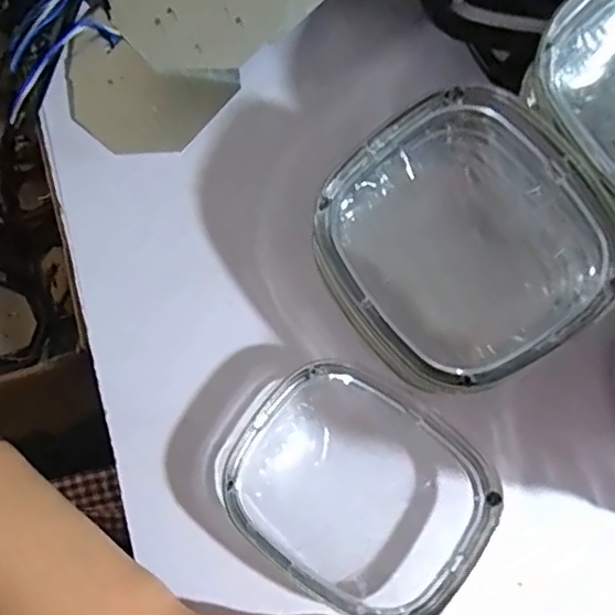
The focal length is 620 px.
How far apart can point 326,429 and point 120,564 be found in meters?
0.119

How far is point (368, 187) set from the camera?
1.010 ft

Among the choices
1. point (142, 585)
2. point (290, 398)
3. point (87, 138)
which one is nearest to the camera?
point (142, 585)

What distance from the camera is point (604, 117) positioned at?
325mm

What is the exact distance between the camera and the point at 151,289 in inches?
13.58

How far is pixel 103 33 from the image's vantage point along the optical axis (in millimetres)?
354

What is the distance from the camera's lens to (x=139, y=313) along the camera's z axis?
0.339 meters

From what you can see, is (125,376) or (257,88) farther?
(257,88)

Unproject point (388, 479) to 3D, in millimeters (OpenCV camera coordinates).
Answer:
(39, 88, 315)

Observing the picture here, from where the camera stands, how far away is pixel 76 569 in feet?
0.768

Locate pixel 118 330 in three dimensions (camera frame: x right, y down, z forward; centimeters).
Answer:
(-10.4, 1.3, 33.0)

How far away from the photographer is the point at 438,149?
30.7cm

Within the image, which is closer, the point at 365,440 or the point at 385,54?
the point at 365,440

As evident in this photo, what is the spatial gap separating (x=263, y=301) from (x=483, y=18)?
0.182 m

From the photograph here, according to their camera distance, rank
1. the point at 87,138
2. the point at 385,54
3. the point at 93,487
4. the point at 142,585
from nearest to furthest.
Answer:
the point at 142,585 < the point at 87,138 < the point at 385,54 < the point at 93,487

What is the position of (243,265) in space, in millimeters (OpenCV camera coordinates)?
(-38, -22, 350)

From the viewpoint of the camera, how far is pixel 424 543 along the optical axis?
0.309 meters

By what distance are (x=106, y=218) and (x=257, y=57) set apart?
123 millimetres

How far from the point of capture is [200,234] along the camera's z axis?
0.349m

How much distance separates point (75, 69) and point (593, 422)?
339 mm

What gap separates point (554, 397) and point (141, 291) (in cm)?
22.9

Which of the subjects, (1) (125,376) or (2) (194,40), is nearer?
(1) (125,376)

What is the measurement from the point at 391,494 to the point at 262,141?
20.0cm
